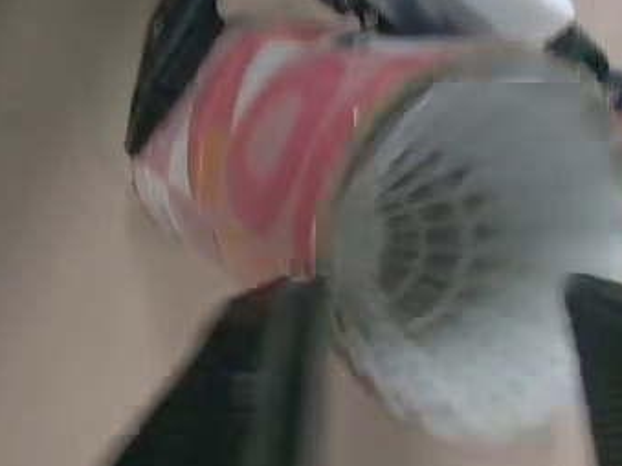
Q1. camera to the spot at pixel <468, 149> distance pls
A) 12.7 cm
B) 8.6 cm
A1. A)

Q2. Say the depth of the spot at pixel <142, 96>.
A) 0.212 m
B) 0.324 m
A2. A)

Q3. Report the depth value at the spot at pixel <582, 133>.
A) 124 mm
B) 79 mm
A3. A)

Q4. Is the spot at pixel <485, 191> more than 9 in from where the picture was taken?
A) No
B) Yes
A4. A)

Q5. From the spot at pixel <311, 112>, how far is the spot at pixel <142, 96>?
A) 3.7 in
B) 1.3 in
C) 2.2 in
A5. A)

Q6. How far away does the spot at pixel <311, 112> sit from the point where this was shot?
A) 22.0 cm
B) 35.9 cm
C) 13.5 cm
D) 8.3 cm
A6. C)

